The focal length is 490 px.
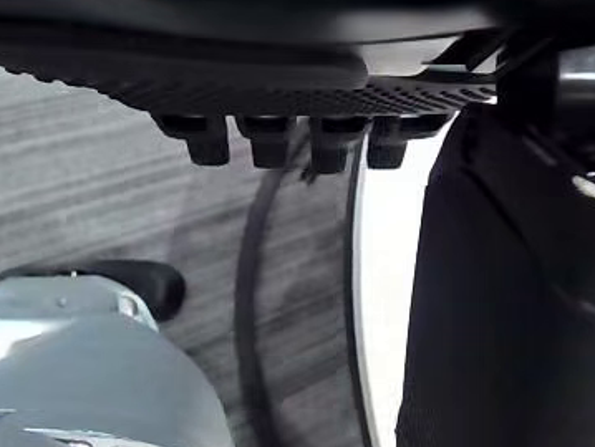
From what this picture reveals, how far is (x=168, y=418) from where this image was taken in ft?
0.625

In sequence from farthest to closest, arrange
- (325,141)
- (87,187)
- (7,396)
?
(87,187) > (7,396) > (325,141)

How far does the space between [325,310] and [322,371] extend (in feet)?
0.255

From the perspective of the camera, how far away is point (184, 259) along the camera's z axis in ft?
2.006

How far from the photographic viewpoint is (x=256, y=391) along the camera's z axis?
628 millimetres

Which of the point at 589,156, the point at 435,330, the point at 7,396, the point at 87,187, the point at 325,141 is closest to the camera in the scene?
the point at 589,156

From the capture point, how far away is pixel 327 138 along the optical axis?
0.118 m

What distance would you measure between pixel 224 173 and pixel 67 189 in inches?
7.22

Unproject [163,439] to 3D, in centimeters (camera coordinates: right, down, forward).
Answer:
(-4.5, 7.3, 17.2)

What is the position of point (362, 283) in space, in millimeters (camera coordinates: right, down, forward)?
(35, 33, 274)

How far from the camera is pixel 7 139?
1.840 ft

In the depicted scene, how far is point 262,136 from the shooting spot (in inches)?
4.77

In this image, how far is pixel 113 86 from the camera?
7.5 cm

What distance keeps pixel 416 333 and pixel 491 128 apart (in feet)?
0.117

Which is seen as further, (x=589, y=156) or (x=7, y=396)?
(x=7, y=396)

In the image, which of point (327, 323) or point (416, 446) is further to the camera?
point (327, 323)

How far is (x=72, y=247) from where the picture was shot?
573mm

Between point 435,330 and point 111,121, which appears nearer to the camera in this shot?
point 435,330

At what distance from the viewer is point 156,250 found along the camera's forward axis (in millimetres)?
602

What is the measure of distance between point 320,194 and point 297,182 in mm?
36

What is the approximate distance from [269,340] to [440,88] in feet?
1.944

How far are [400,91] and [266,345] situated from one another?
0.590 meters

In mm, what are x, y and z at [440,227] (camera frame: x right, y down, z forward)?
(21, 1, 75)
